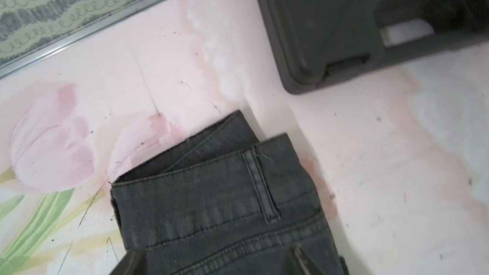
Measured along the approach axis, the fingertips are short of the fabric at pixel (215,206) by 10.3 cm.
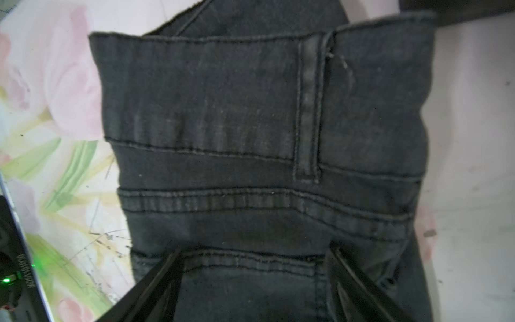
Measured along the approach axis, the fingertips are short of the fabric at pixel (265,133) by 2.5 cm.
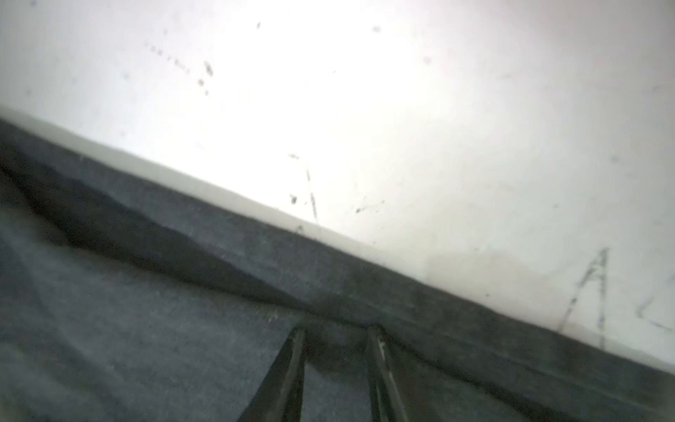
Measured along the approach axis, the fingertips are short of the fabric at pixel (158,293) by 1.0 cm.
